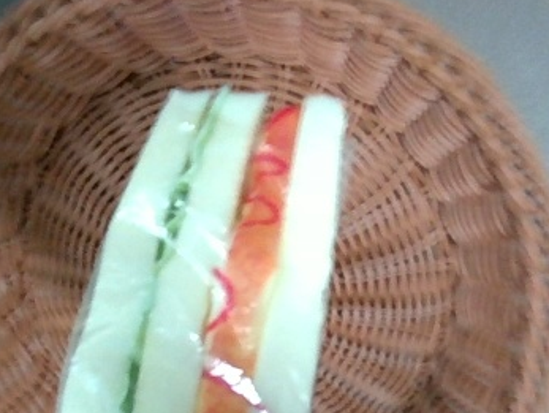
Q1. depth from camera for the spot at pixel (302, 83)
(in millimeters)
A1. 278 millimeters

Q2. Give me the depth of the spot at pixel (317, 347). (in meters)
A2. 0.129 meters

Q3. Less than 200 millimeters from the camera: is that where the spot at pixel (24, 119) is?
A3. no

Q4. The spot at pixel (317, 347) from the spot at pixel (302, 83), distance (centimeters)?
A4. 17.1 centimeters

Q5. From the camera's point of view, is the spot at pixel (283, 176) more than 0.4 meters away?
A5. no

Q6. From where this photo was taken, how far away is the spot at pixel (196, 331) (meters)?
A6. 0.125 meters

